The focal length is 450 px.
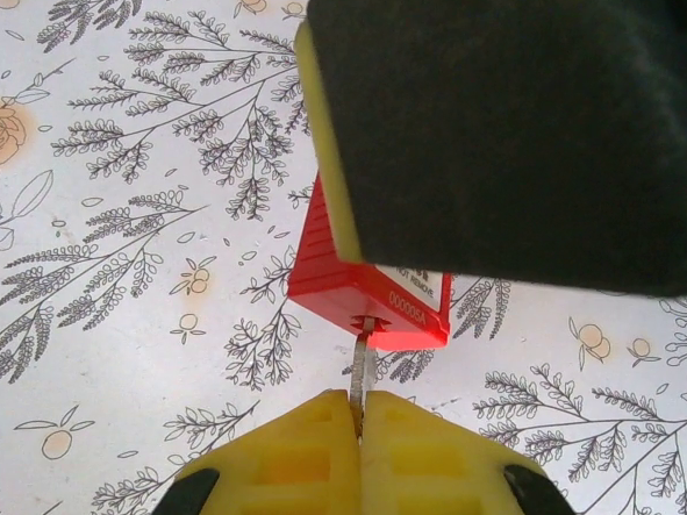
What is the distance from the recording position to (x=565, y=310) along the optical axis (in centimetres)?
17.0

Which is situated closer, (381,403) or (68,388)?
(381,403)

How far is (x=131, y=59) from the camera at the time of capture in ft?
0.608

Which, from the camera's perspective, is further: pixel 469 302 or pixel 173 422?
pixel 469 302

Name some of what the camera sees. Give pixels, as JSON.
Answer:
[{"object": "key", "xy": [362, 372]}]

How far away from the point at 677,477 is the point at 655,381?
0.105 feet

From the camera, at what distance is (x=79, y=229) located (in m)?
0.162

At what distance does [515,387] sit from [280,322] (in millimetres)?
86

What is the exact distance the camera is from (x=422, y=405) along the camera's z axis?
0.155 m

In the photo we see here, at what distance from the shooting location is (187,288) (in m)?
0.159

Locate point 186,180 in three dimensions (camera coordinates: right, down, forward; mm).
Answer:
(-59, -29, 171)

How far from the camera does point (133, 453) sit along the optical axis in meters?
0.142

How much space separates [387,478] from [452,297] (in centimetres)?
11.2

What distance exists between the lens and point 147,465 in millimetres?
141

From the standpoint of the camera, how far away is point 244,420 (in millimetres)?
148

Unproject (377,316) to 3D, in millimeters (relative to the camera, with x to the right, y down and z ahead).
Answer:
(7, 13, 99)

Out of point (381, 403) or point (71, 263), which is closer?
point (381, 403)

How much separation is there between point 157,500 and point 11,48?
0.180 meters
